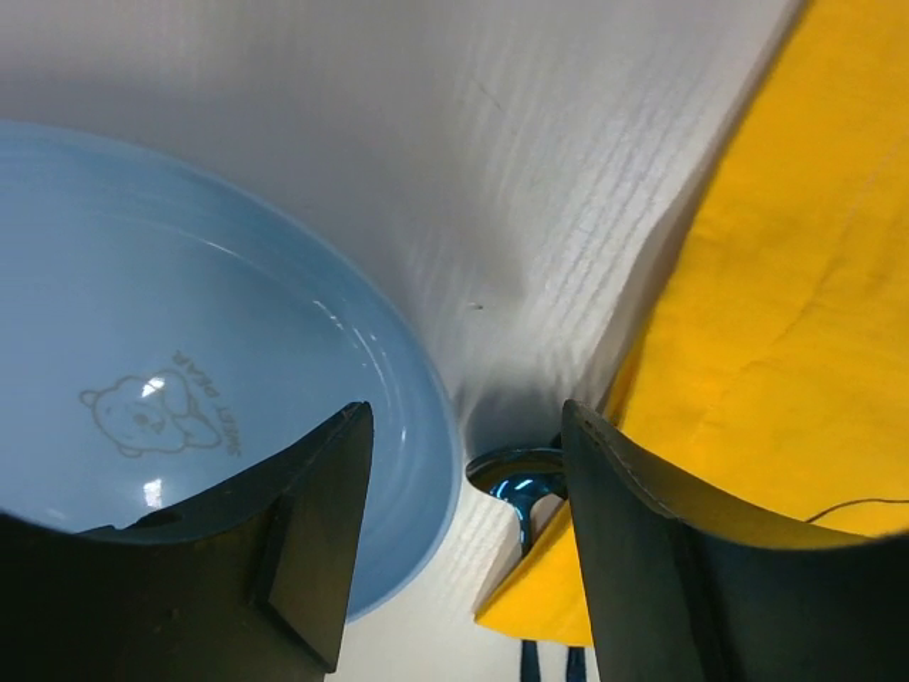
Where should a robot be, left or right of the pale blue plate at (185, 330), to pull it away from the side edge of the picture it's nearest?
right
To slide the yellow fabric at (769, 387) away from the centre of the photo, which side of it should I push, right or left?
left
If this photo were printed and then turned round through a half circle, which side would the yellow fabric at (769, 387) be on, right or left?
left
